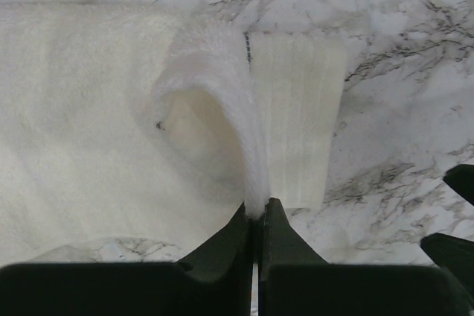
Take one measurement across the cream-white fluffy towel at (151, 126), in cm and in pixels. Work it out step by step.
Real span ≈ 18.0 cm
Opposite edges: (151, 7), (151, 238)
Span in pixels = 238 − 7 = 231 px
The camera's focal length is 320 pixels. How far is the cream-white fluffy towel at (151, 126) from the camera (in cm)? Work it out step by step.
Depth = focal length × real span / span in pixels = 320 × 18.0 / 231 = 24.9 cm
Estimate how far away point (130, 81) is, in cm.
21.4
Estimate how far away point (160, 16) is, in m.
0.20
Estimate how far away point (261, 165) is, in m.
0.14
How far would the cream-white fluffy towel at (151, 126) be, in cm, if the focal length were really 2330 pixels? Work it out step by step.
Depth = focal length × real span / span in pixels = 2330 × 18.0 / 231 = 181.6 cm
